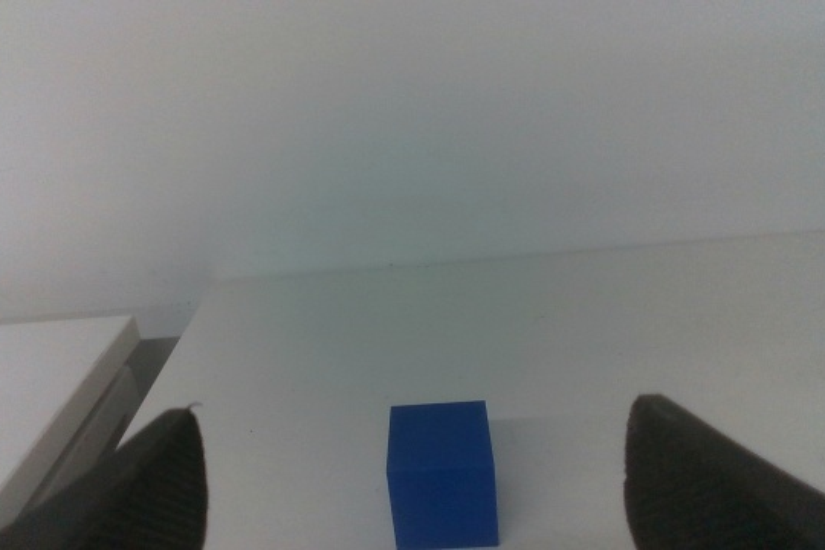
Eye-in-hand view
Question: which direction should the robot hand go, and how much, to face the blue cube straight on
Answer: 1.8 cm to the right / 12.1 cm down

